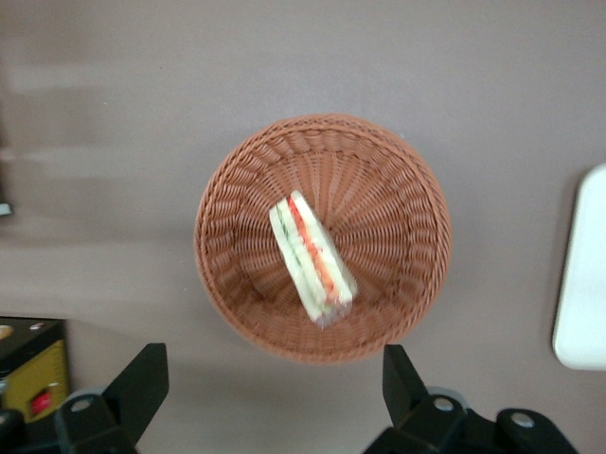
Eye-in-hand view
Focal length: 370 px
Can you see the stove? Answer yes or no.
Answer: no
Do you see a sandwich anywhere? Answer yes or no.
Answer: yes
